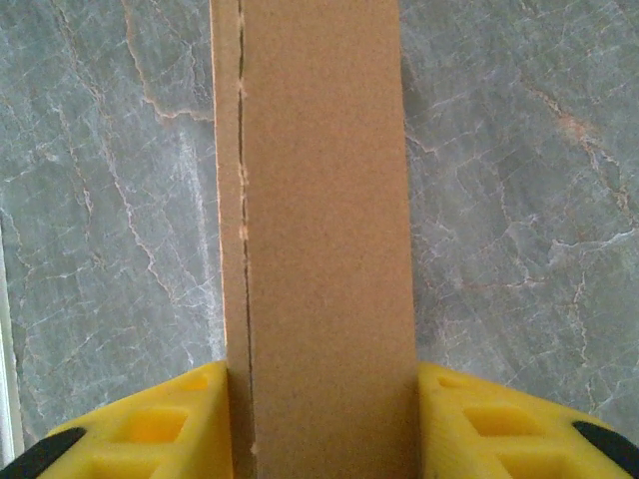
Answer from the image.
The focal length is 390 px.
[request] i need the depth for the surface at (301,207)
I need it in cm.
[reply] 8.5
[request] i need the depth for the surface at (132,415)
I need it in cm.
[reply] 7.1
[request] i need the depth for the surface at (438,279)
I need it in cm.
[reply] 21.5
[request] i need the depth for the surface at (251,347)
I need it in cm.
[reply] 8.3
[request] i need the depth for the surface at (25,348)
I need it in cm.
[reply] 25.5
